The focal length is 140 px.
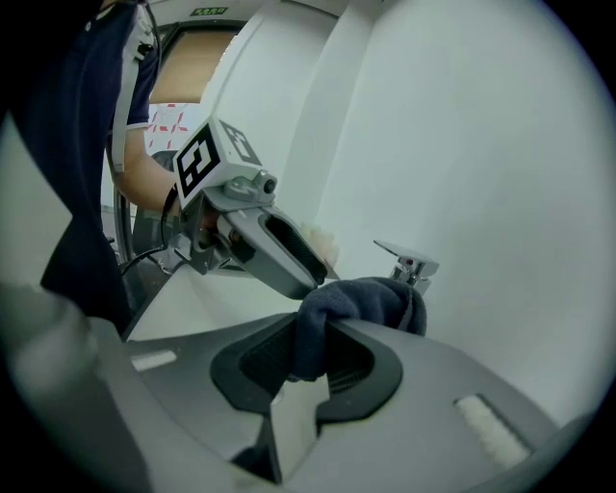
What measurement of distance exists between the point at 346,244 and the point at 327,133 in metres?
0.48

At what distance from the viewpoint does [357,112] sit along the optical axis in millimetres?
441

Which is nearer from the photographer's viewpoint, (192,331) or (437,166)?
(192,331)

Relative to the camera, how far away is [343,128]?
1.726ft

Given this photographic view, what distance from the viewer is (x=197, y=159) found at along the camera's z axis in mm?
93

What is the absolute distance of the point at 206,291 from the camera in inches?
9.16

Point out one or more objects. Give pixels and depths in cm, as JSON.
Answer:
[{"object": "dark blue cloth", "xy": [371, 294], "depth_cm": 10.3}]

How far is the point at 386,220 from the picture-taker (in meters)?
0.30

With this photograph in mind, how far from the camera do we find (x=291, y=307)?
27.5cm

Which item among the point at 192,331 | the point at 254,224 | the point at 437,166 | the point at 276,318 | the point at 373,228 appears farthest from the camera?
the point at 373,228

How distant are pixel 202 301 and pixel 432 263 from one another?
0.35 metres

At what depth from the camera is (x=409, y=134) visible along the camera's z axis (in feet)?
0.80

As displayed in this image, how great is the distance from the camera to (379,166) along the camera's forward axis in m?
0.33

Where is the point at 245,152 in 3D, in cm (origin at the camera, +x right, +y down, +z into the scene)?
(-6.6, -9.4, 12.9)

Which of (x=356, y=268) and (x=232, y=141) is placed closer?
(x=232, y=141)

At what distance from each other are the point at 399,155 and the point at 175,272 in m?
0.55

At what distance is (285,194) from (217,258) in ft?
1.61

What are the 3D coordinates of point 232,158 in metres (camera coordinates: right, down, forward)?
(-0.062, -0.068, 0.098)
